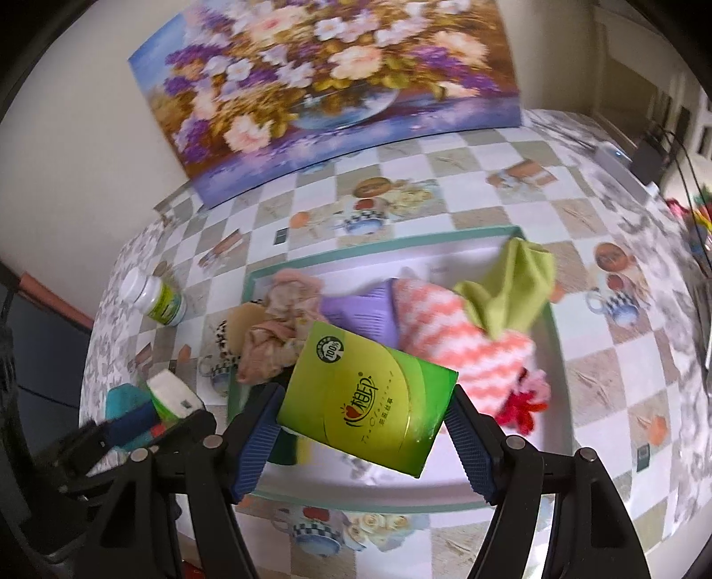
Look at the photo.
Question: Estimate how far the spot at (353, 173) lies from the spot at (446, 378) in the physical scene. Reply in plain English.
Answer: Straight-line distance, the spot at (446, 378) to the spot at (353, 173): 34.1 centimeters.

Question: Identify whichever of the spot at (515, 456) and the spot at (487, 110) lies farther from the camera. Reply in plain English.
Answer: Of the spot at (515, 456) and the spot at (487, 110), the one with the larger depth is the spot at (487, 110).

Question: Figure out whether the spot at (553, 347) or the spot at (353, 173) is nearer the camera. Reply in plain English.
Answer: Of the spot at (353, 173) and the spot at (553, 347), the camera is closer to the spot at (553, 347).

